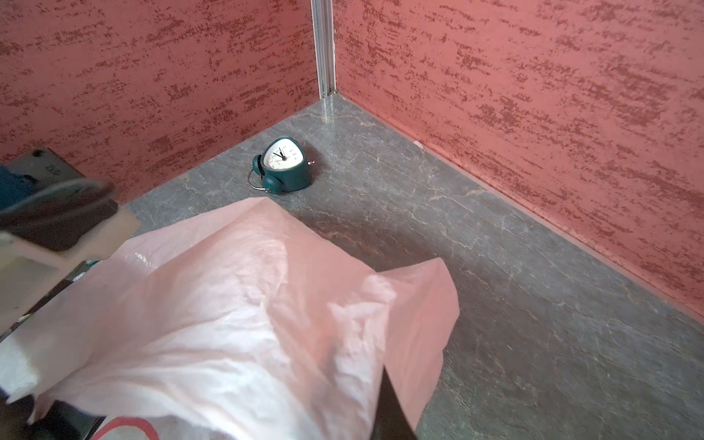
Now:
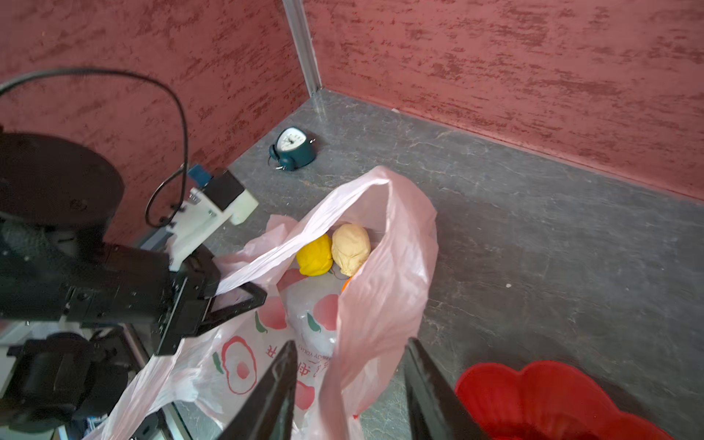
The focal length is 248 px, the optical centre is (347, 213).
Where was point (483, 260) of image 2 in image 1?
[512, 403]
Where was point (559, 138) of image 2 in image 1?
[622, 240]
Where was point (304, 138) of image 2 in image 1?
[300, 156]
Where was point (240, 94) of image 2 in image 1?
[232, 77]
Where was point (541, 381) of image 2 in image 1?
out of view
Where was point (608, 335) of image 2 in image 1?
out of view
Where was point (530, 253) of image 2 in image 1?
[577, 408]
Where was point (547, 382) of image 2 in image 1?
out of view
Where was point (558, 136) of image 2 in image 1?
[622, 238]
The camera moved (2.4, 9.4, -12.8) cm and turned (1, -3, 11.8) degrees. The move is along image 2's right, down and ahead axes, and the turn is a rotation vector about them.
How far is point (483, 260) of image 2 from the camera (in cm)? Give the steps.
Match in image 1: (512, 403)
Lens distortion: small, but non-square pixels can throw off triangulation
Depth ≈ 40.1 cm
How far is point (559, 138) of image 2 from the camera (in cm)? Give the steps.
Match in image 1: (622, 240)
Lens distortion: small
With the camera's turn undone = (622, 240) rotated by (-1, 3, -11.8) degrees = (653, 184)
Disparity in x = 653 − 559 = 94 px
Pixels from centre = 653 − 347 = 306 px
Depth = (focal length × move right − pixels from centre × move ahead) / disparity = (248 × 2.4 − 306 × (-12.8)) / 94 = (595.2 − (-3916.8)) / 94 = 4512 / 94 = 48.0 cm
